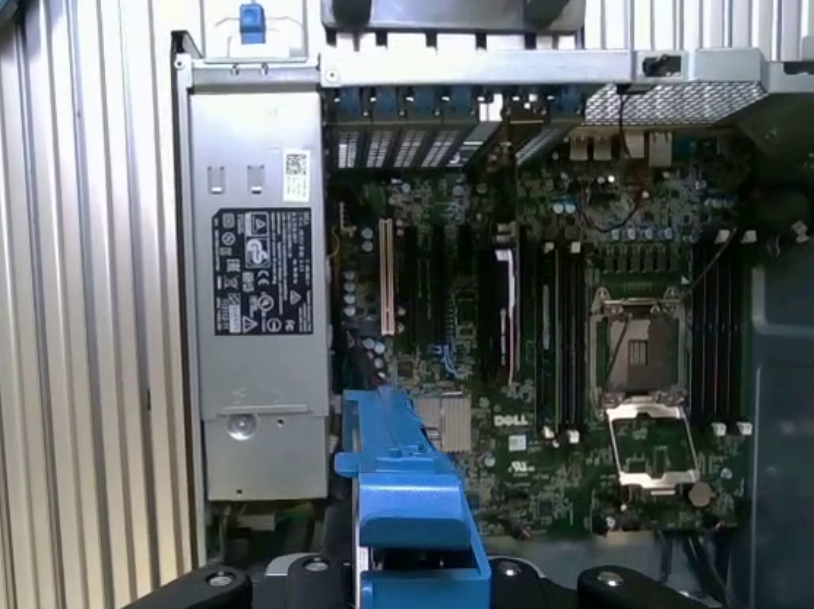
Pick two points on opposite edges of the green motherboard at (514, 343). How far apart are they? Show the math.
Actual size: about 31.8 cm
Edge pixels: (341, 353), (745, 330)
Size in the image = sqrt((745 - 341)^2 + (353 - 330)^2) = 405 px
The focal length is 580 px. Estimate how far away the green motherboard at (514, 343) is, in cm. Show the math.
Depth = focal length * actual size / size in the image = 580 * 31.8 / 405 = 45.5 cm
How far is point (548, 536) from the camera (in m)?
0.468
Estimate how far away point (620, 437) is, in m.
0.456
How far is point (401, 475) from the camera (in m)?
0.115
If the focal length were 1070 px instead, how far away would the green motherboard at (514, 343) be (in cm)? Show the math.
Depth = focal length * actual size / size in the image = 1070 * 31.8 / 405 = 84.0 cm
